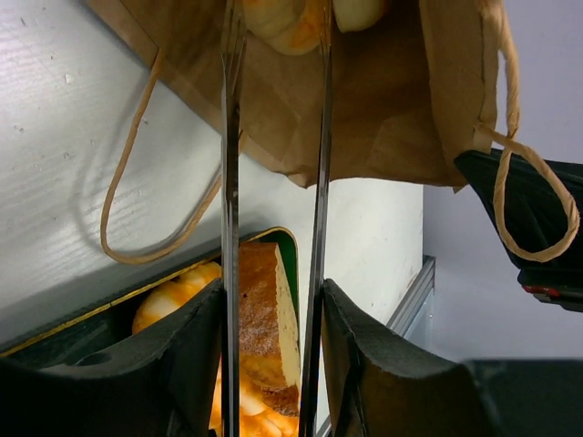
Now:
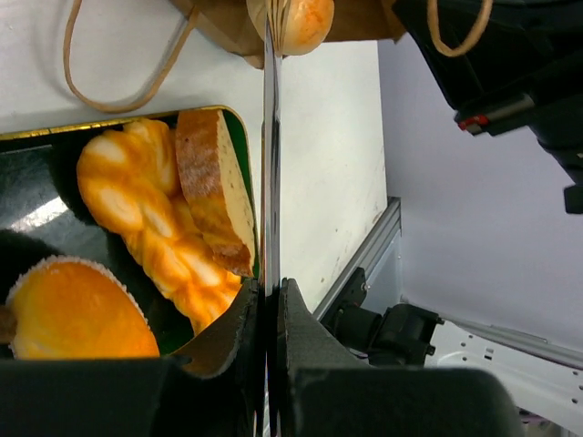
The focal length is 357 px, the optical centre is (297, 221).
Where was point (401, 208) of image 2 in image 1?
[435, 266]
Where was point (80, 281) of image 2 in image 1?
out of view
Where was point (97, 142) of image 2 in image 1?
[153, 301]
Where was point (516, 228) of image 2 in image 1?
hidden
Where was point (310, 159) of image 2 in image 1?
[352, 243]
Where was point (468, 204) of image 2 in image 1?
[509, 272]
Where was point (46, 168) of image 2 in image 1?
[101, 324]
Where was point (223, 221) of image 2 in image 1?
[277, 376]
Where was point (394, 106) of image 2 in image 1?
hidden
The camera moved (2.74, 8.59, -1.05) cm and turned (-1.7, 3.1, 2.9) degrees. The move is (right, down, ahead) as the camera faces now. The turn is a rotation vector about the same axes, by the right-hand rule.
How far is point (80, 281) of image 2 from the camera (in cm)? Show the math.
Match in image 1: out of view, so can't triangulate
Estimated depth ≈ 17.3 cm
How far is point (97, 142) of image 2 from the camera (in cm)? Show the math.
Match in image 1: (153, 301)
Lens distortion: small
With the camera's turn undone = (153, 301) rotated by (1.7, -3.1, -2.9) degrees = (135, 299)
Disparity in y = 299 - 142 = 157 px
Pixels from centre = 299 - 221 = 78 px
Depth = (focal length · move down - pixels from centre · move ahead) / disparity = (357 · 8.59 - 78 · (-1.05)) / 157 = (3066.63 - (-81.9)) / 157 = 3148.53 / 157 = 20.1 cm
